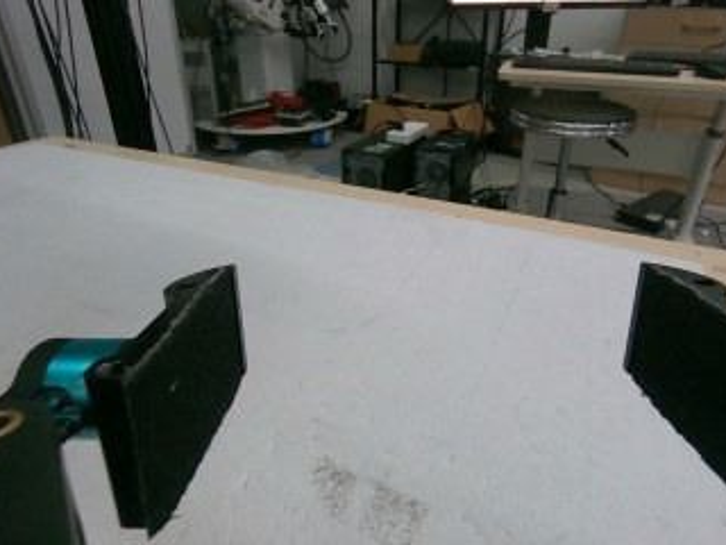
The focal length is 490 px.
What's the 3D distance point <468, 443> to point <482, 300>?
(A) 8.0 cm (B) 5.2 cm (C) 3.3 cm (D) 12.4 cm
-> (D)
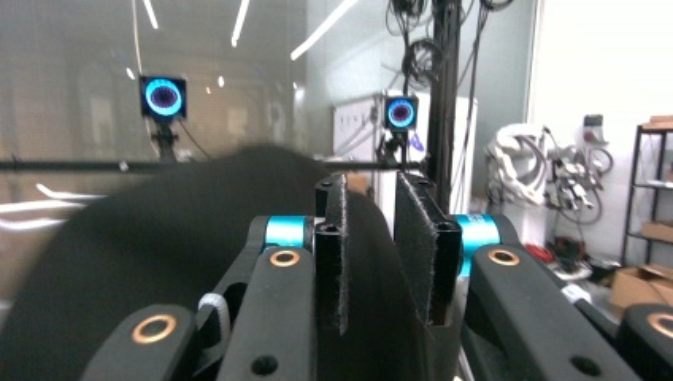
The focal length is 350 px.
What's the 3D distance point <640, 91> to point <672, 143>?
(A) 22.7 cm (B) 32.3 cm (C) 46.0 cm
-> (C)
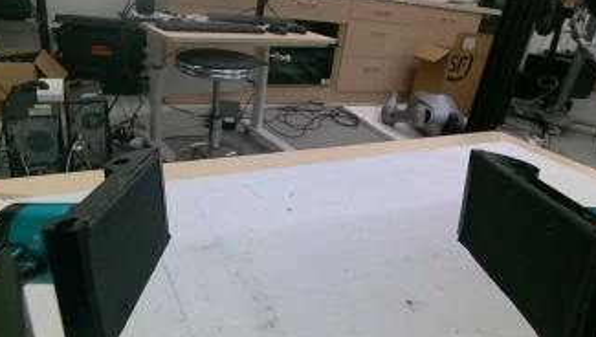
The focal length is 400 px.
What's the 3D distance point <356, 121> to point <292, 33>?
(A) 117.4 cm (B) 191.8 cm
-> (A)
